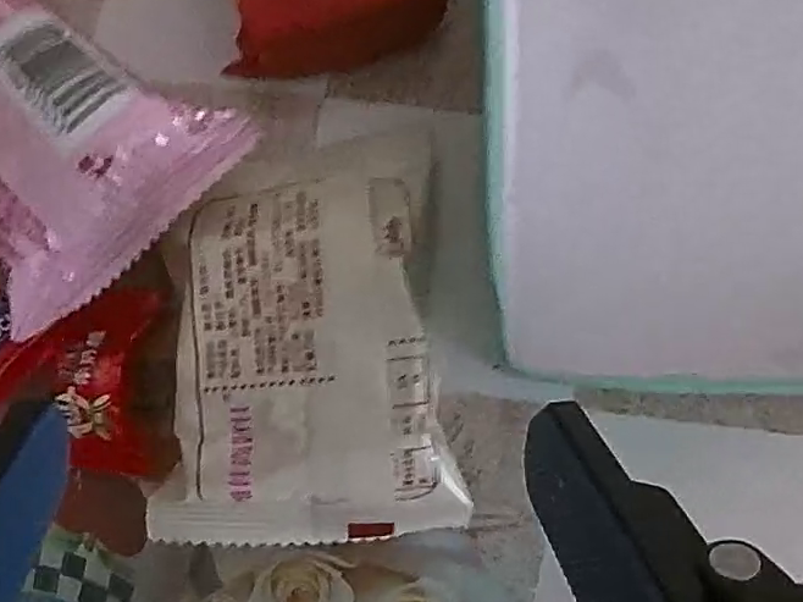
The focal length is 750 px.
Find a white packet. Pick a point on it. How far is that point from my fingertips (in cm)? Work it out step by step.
Where the fingertips would meet: pixel (296, 413), depth: about 12.9 cm
White packet: pixel (308, 421), depth: about 14.2 cm
Forward = object depth - fingertip depth = 14.2 - 12.9 = 1.3 cm
Right of the fingertips: about 0.2 cm
Down from the fingertips: about 0.5 cm
Straight-line distance = sqrt(forward^2 + right^2 + down^2) = sqrt(1.3^2 + 0.2^2 + 0.5^2) = 1.4 cm
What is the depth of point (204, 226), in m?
0.16
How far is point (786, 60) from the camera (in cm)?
15.3
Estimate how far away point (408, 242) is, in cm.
15.2
